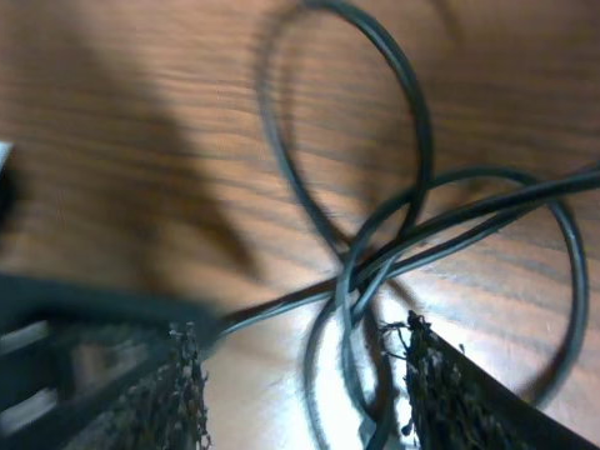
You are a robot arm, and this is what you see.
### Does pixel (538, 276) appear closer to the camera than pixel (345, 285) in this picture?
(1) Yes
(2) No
1

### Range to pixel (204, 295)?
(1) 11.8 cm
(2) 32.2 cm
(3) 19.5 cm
3

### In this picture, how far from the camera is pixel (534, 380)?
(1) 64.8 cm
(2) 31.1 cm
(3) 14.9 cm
3

